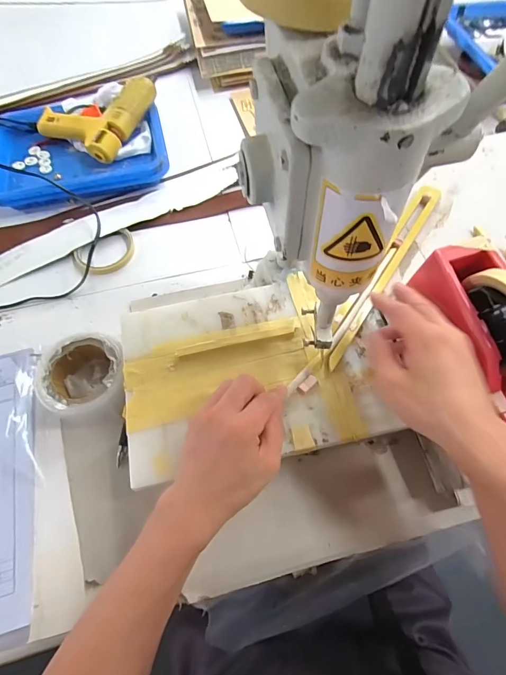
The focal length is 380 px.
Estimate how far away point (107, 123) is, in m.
0.630
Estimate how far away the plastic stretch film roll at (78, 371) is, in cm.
45.2
